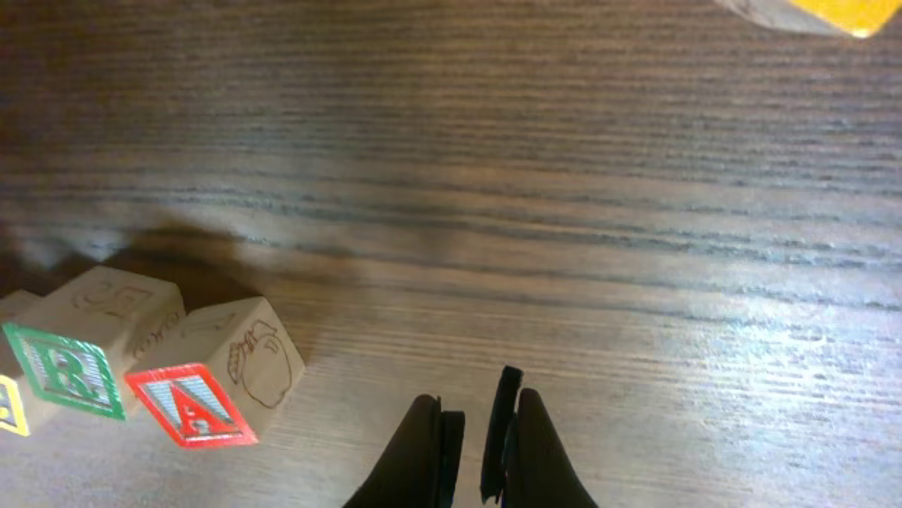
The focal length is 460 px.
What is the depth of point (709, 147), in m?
0.098
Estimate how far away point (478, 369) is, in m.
0.139
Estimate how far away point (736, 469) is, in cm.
14.0
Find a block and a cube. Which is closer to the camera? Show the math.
Block: pixel (214, 381), depth ≈ 11.7 cm
Cube: pixel (26, 411), depth ≈ 14.3 cm
Comparison: 11.7 < 14.3
Answer: block
